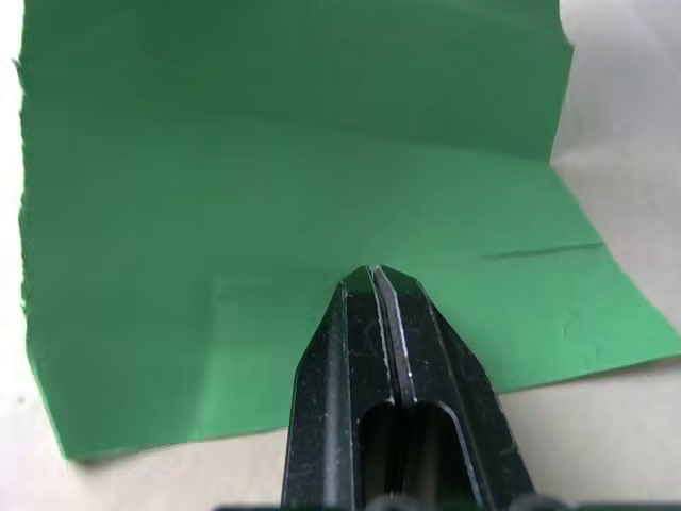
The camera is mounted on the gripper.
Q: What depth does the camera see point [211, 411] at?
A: roughly 84 millimetres
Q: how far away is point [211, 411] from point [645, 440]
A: roughly 101 millimetres
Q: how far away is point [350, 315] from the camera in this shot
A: roughly 69 millimetres
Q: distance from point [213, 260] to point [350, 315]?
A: roughly 43 millimetres
